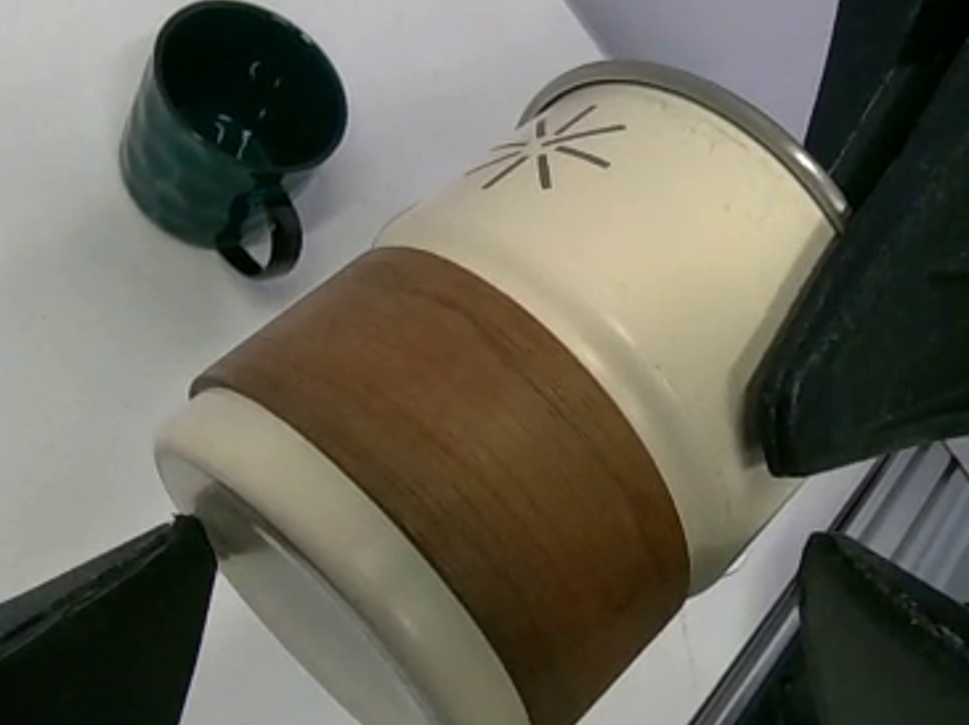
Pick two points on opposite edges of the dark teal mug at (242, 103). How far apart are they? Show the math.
Physical size ≈ 11.2 cm
Edge pixels: (192, 241), (275, 17)
Size in pixels = sqrt((275 - 192)^2 + (241 - 17)^2) = 239 px
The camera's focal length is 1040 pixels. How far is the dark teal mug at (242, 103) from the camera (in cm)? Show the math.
Depth = focal length * physical size / size in pixels = 1040 * 11.2 / 239 = 48.7 cm
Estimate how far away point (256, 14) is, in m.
0.478
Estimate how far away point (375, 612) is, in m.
0.112
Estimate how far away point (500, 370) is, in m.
0.119
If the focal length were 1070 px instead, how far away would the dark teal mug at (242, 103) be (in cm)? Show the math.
Depth = focal length * physical size / size in pixels = 1070 * 11.2 / 239 = 50.1 cm
